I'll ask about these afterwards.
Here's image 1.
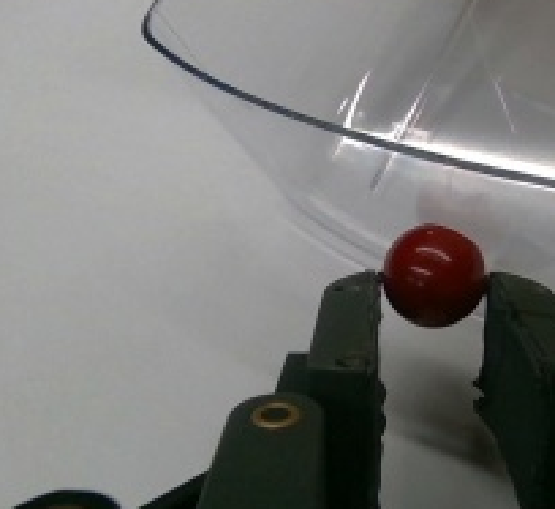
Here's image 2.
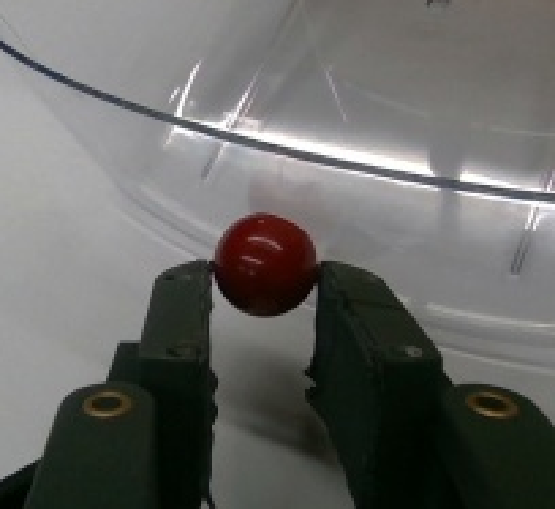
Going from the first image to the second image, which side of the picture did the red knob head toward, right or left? left
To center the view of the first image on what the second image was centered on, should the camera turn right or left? right
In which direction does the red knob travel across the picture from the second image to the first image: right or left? right
